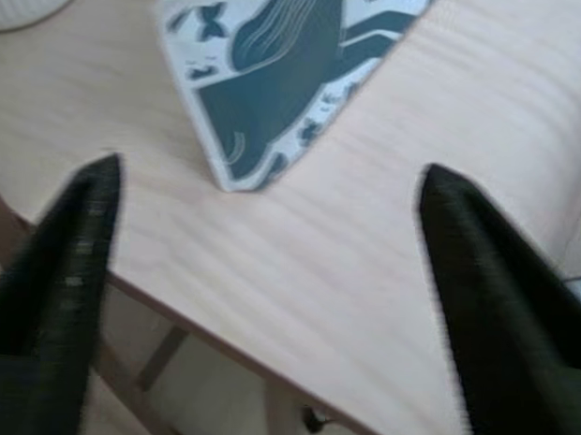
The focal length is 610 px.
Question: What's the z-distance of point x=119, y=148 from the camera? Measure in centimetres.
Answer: 26.3 centimetres

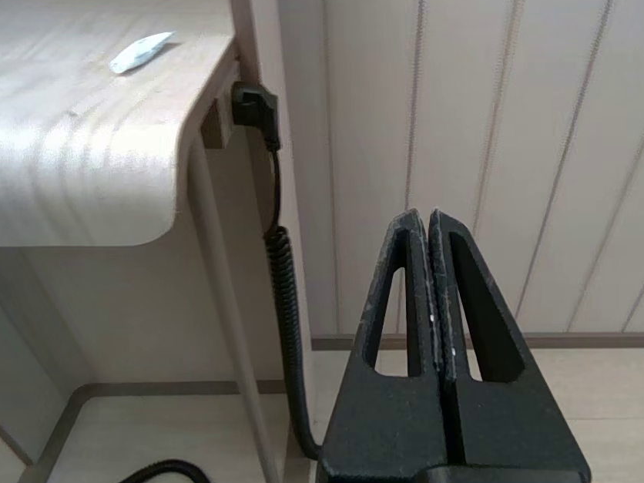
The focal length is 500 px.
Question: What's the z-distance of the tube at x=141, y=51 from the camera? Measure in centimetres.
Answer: 38.0 centimetres

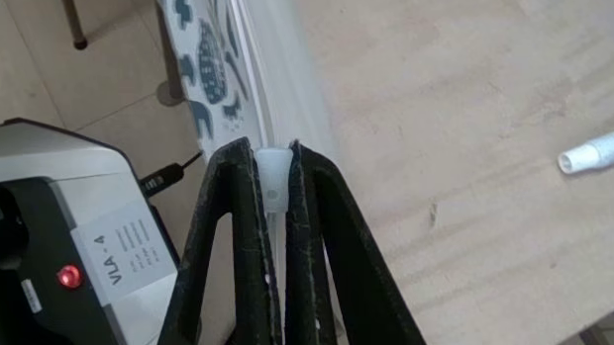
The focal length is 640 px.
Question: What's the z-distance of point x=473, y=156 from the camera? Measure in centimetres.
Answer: 28.3 centimetres

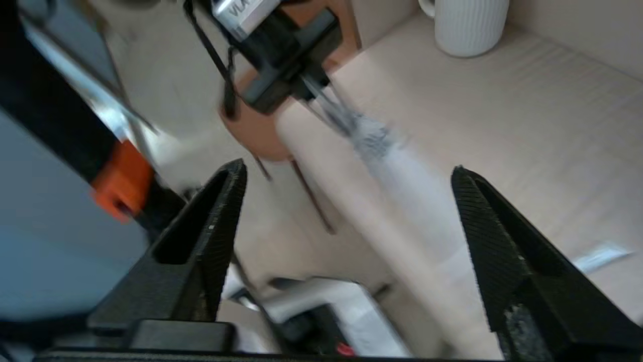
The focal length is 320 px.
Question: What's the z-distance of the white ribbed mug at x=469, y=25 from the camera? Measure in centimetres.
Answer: 41.1 centimetres

